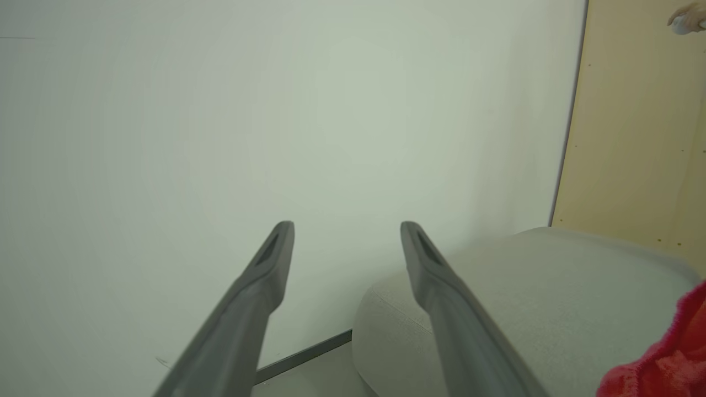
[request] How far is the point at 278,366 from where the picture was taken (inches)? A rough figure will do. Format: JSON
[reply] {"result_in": 32}
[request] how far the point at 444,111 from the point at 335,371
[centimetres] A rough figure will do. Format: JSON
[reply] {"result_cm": 97}
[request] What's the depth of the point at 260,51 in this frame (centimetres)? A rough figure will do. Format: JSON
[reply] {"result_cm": 62}
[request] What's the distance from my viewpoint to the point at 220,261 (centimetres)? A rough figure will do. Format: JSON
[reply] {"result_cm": 67}
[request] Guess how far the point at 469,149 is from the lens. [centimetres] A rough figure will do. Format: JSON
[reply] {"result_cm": 110}
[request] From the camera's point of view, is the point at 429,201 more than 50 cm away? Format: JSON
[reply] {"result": true}
